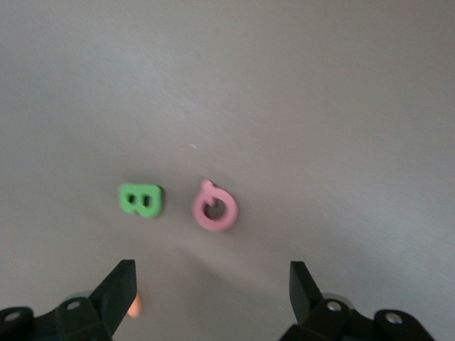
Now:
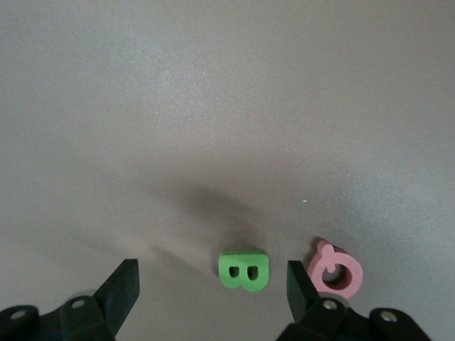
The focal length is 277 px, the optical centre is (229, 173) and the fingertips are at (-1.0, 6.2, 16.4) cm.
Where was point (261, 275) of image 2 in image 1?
[153, 204]
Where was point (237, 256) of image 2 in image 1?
[135, 185]
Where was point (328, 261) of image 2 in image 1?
[208, 195]
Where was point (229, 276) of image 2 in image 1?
[127, 202]
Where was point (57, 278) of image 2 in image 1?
out of view
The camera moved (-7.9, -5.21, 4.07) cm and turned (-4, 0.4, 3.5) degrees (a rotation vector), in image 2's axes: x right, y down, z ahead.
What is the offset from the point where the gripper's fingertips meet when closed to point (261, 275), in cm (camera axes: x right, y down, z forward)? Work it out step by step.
In image 1: (153, 204)
Lens distortion: small
Corrected for the turn = (153, 204) rotated by (4, -0.4, -3.5) degrees = (153, 189)
Parallax in x = 153 - 261 = -108 px
Pixels from centre = 153 - 229 = -76 px
Depth = (focal length × move right - pixels from centre × move ahead) / parallax = (277 × (-7.9) - (-76) × 4.07) / (-108) = (-2188.3 - (-309.32)) / (-108) = -1878.98 / (-108) = 17.4 cm
Right of the camera = (x - centre x) × depth / focal length = (261 - 229) × 17.4 / 277 = 2.0 cm
Down from the camera = (y - centre y) × depth / focal length = (275 - 173) × 17.4 / 277 = 6.4 cm
From the fingertips = (right, down, depth) - fingertips = (2.0, 6.4, 17.4) - (-1.0, 6.2, 16.4) = (3.0, 0.2, 1.0) cm
Between the fingers? maybe
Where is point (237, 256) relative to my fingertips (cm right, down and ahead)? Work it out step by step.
In image 1: (135, 185)
Lens distortion: small
Corrected for the turn = (135, 185) rotated by (4, -0.4, -3.5) degrees = (133, 171)
Parallax in x = 133 - 237 = -104 px
Pixels from centre = 133 - 229 = -96 px
Depth = (focal length × move right - pixels from centre × move ahead) / parallax = (277 × (-7.9) - (-96) × 4.07) / (-104) = (-2188.3 - (-390.72)) / (-104) = -1797.58 / (-104) = 17.3 cm
Right of the camera = (x - centre x) × depth / focal length = (237 - 229) × 17.3 / 277 = 0.5 cm
Down from the camera = (y - centre y) × depth / focal length = (256 - 173) × 17.3 / 277 = 5.2 cm
From the fingertips = (right, down, depth) - fingertips = (0.5, 5.2, 17.3) - (-1.0, 6.2, 16.4) = (1.5, -1.0, 0.9) cm
Between the fingers? maybe
